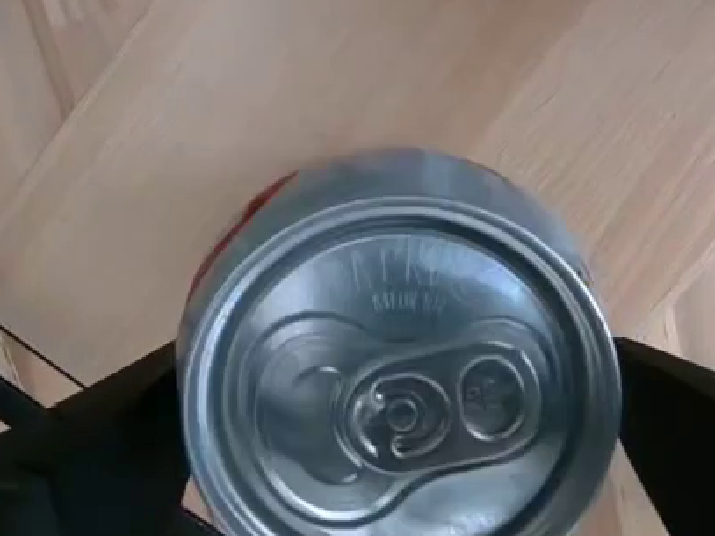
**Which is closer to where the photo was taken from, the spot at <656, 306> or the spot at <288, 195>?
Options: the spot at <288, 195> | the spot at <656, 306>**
the spot at <288, 195>

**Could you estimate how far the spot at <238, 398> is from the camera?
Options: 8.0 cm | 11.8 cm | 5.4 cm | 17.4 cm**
8.0 cm

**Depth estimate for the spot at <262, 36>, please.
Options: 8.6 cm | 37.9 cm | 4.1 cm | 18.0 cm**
18.0 cm

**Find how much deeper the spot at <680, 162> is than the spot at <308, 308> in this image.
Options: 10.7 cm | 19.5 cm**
10.7 cm

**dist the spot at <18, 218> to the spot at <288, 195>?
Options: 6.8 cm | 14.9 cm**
14.9 cm

